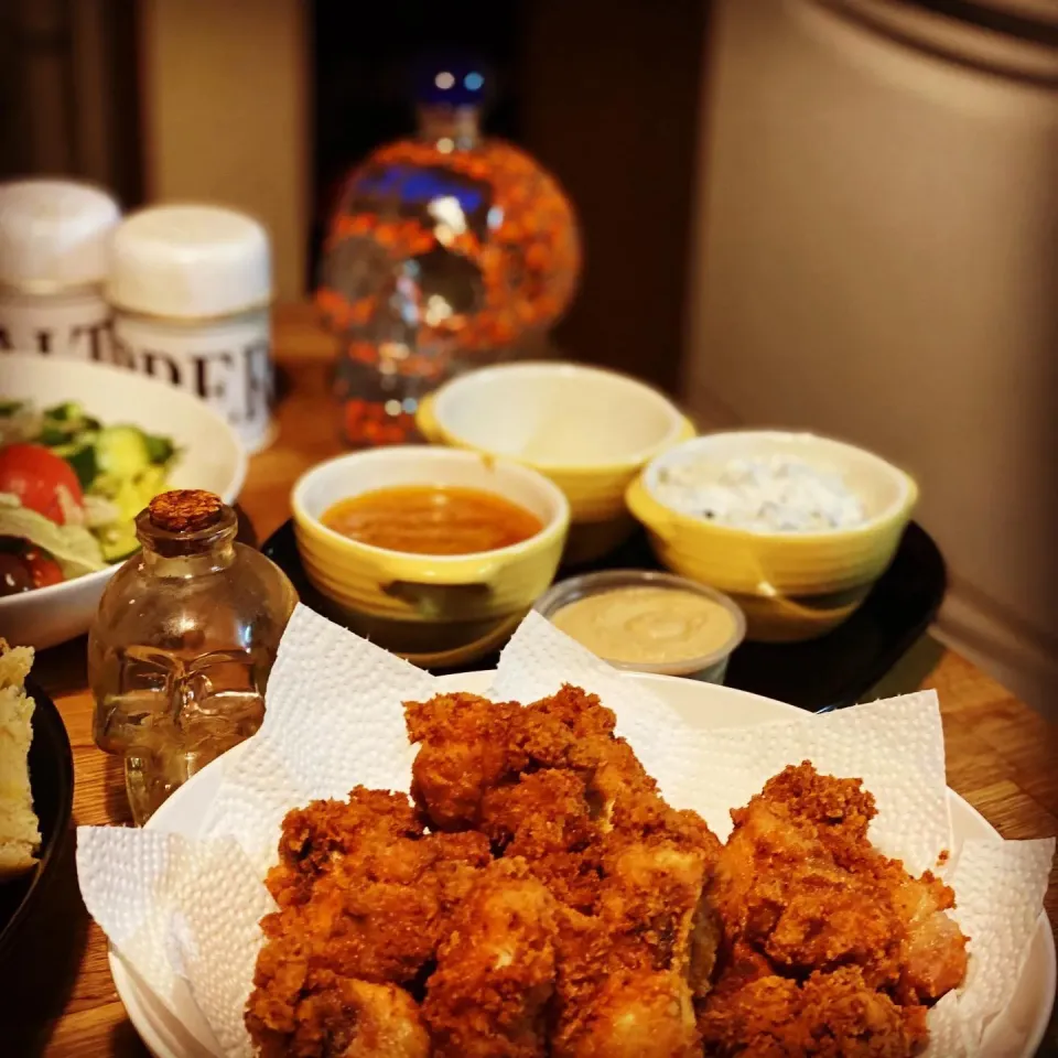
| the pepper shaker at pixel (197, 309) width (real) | 8 cm |
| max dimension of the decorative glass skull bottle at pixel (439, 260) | 18 cm |
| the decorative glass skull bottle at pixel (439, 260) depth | 93 cm |
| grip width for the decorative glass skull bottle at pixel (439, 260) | 12 cm |
